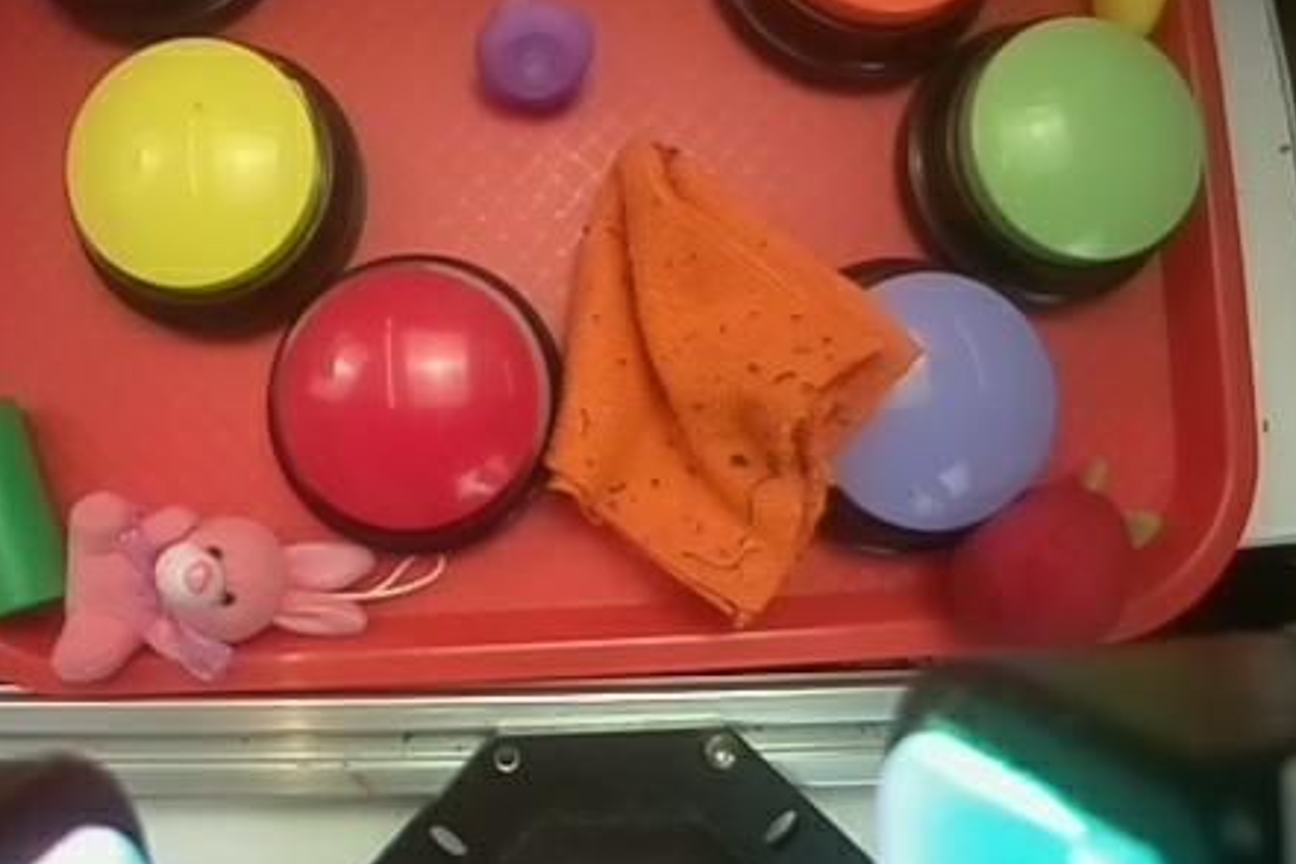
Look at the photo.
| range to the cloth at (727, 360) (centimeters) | 25.7 |
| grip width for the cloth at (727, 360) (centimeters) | 8.7 |
